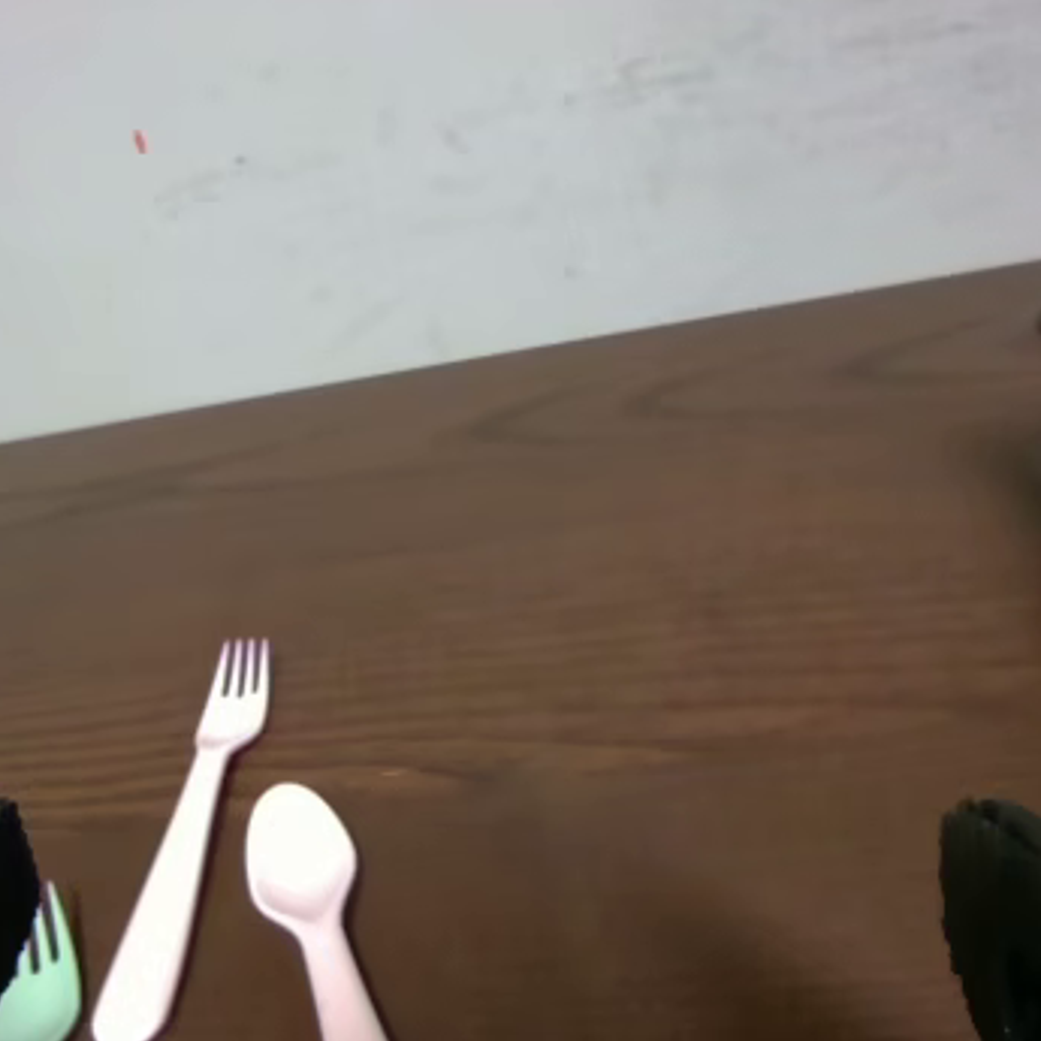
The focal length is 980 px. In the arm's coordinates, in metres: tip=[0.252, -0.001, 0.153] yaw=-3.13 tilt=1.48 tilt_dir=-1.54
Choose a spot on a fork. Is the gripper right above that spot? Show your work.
Fork: pixel (143, 982)
Where the gripper would land: below the image
Gap right in the image ≈ -0.125 m
Gap up in the image ≈ 0.102 m
Image right, in the arm's axes = (cos(yaw), sin(yaw)) = (cos(-3.13), sin(-3.13)) = (-1.000, -0.012)
Image up, in the arm's axes = (-sin(yaw), cos(yaw)) = (0.012, -1.000)
Move = gap right · image right + gap up · image up = -0.125 · (-1.000, -0.012) + 0.102 · (0.012, -1.000) = (0.126, -0.100) m
Target = tip + move = (0.252, -0.001) + (0.126, -0.100) = (0.378, -0.101) m
Distance to move = √(0.126² + (-0.100)²) = 0.161 m
Lined up (within 0.02 m)? 0.161 ≥ 0.02, so no
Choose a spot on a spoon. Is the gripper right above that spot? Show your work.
Spoon: pixel (303, 864)
Where the gripper would land: below the image
Gap right in the image ≈ -0.082 m
Gap up in the image ≈ 0.136 m
Image right, in the arm's axes = (cos(yaw), sin(yaw)) = (cos(-3.13), sin(-3.13)) = (-1.000, -0.012)
Image up, in the arm's axes = (-sin(yaw), cos(yaw)) = (0.012, -1.000)
Move = gap right · image right + gap up · image up = -0.082 · (-1.000, -0.012) + 0.136 · (0.012, -1.000) = (0.084, -0.135) m
Target = tip + move = (0.252, -0.001) + (0.084, -0.135) = (0.336, -0.136) m
Distance to move = √(0.084² + (-0.135)²) = 0.159 m
Lined up (within 0.02 m)? 0.159 ≥ 0.02, so no
